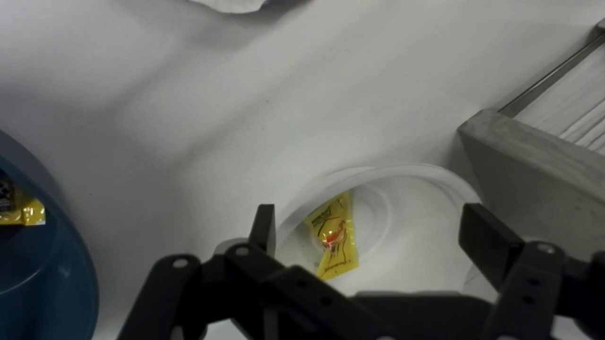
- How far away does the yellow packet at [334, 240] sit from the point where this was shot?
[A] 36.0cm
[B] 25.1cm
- [B]
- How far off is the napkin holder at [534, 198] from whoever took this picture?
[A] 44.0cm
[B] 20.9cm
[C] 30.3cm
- [B]
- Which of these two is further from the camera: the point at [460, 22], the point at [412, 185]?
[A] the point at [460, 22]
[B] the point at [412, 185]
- [B]
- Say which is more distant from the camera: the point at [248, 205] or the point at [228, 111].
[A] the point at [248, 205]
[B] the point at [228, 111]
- [A]
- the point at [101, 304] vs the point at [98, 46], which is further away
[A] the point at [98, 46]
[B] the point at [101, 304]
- [B]
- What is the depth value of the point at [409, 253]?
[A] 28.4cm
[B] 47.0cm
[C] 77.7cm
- [A]
